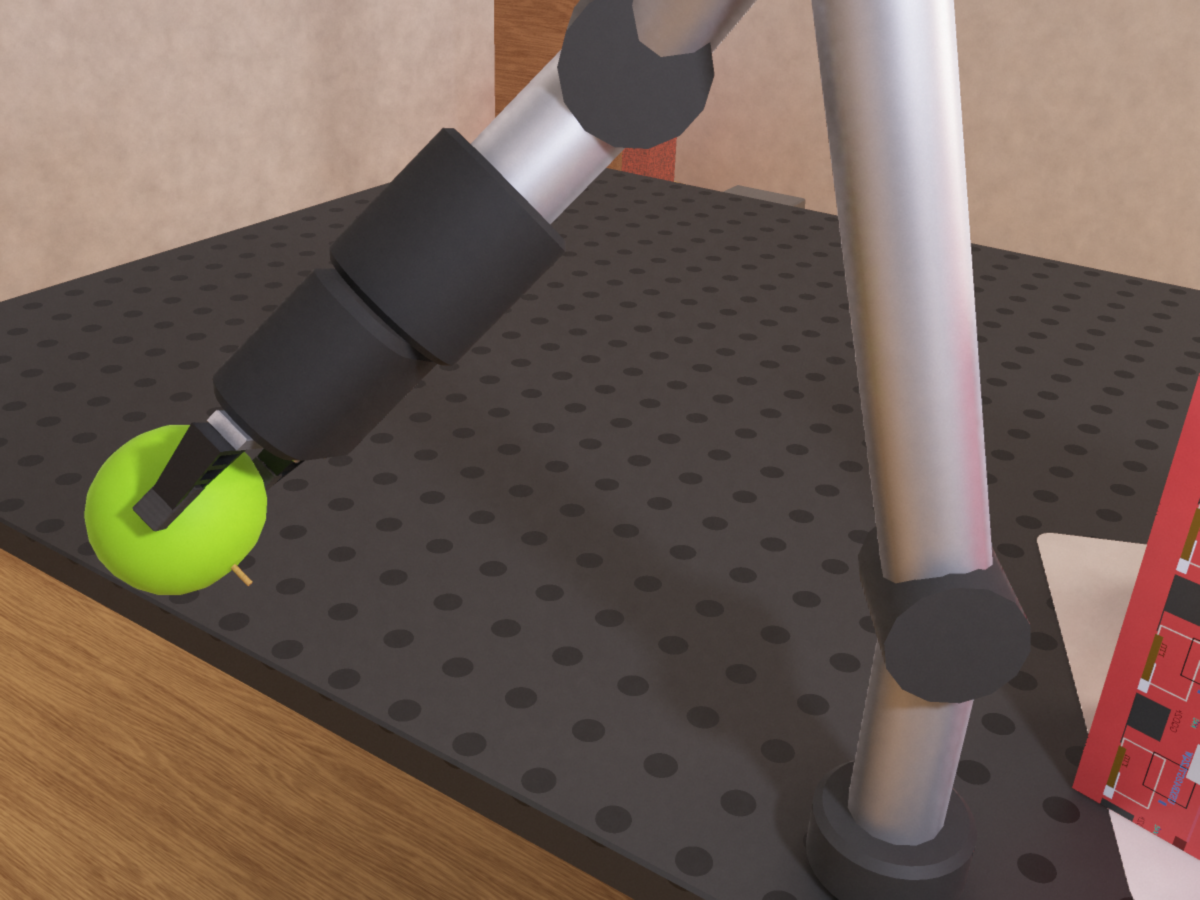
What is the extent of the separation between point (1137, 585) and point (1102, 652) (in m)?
0.184

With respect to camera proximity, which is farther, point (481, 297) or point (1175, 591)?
point (1175, 591)

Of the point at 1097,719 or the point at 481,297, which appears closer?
the point at 481,297

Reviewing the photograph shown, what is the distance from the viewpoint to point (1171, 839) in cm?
57.2

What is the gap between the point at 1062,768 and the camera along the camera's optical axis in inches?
24.37

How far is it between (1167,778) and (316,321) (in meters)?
0.454

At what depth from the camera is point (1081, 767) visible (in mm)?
596

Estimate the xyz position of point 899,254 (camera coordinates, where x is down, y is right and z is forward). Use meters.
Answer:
(-0.066, 0.101, 0.393)

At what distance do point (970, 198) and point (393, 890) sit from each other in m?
2.853

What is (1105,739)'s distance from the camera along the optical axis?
0.581 m

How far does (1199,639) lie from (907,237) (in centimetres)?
27.1

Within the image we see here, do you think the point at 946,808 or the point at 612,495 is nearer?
the point at 946,808

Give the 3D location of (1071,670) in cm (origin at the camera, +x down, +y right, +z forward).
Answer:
(13.2, 28.1, 69.1)

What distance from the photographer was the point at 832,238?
1.409 meters

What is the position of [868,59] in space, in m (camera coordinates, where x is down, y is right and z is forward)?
(-0.123, 0.084, 0.364)

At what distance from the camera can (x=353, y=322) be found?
418mm

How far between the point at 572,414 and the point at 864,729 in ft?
1.633

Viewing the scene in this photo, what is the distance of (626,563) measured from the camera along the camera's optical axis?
77.6 centimetres

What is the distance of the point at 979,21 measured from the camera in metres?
3.351

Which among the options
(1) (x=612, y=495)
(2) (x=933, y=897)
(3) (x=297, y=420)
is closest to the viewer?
(3) (x=297, y=420)

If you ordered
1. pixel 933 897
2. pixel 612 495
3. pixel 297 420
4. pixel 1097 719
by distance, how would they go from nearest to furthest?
pixel 297 420 < pixel 933 897 < pixel 1097 719 < pixel 612 495

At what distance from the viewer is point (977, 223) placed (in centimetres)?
355.9

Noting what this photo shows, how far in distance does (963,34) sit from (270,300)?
2.835 m
